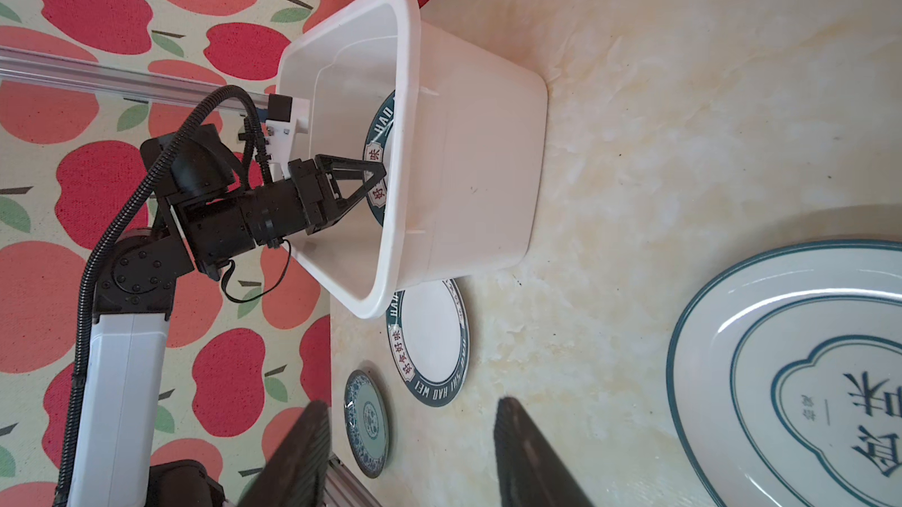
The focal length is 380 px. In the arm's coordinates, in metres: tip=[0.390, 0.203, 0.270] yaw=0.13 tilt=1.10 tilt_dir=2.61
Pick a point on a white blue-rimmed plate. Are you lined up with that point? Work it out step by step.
White blue-rimmed plate: pixel (807, 354)
Where the gripper would land if it went straight down: (747, 317)
Gap right in the image ≈ 0.023 m
Gap up in the image ≈ -0.017 m
Image right, in the arm's axes = (cos(yaw), sin(yaw)) = (cos(0.13), sin(0.13)) = (0.992, 0.130)
Image up, in the arm's axes = (-sin(yaw), cos(yaw)) = (-0.130, 0.992)
Move = gap right × image right + gap up × image up = 0.023 × (0.992, 0.130) + (-0.017) × (-0.130, 0.992) = (0.025, -0.014) m
Target = tip + move = (0.390, 0.203) + (0.025, -0.014) = (0.415, 0.189) m
Distance to move = √(0.025² + (-0.014)²) = 0.029 m
Lined up (within 0.02 m)? 0.029 ≥ 0.02, so no
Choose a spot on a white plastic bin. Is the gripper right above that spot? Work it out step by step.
White plastic bin: pixel (470, 103)
Where the gripper would land if it went straight down: (747, 317)
Gap right in the image ≈ -0.123 m
Gap up in the image ≈ 0.143 m
Image right, in the arm's axes = (cos(yaw), sin(yaw)) = (cos(0.13), sin(0.13)) = (0.992, 0.130)
Image up, in the arm's axes = (-sin(yaw), cos(yaw)) = (-0.130, 0.992)
Move = gap right × image right + gap up × image up = -0.123 × (0.992, 0.130) + 0.143 × (-0.130, 0.992) = (-0.141, 0.126) m
Target = tip + move = (0.390, 0.203) + (-0.141, 0.126) = (0.249, 0.329) m
Distance to move = √((-0.141)² + 0.126²) = 0.189 m
Lined up (within 0.02 m)? 0.189 ≥ 0.02, so no
